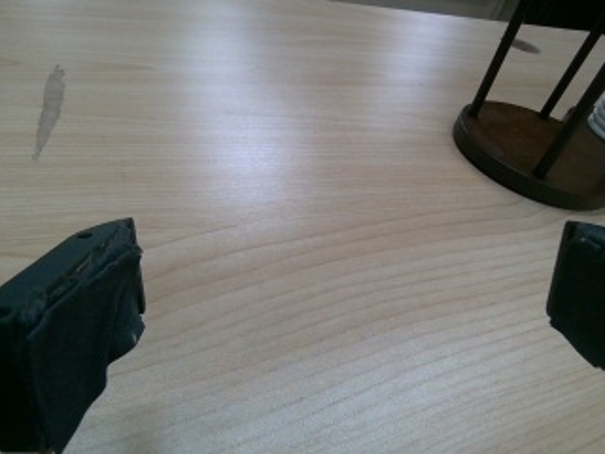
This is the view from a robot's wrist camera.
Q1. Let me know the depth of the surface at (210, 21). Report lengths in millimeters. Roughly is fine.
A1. 339 millimeters.

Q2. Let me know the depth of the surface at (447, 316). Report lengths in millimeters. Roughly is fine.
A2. 158 millimeters.

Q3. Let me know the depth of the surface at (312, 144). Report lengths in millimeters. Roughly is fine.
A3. 230 millimeters.

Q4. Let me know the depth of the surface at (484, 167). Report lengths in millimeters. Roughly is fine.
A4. 242 millimeters.

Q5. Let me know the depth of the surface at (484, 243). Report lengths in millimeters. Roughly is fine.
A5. 196 millimeters.

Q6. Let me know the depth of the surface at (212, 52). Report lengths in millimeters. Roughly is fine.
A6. 296 millimeters.

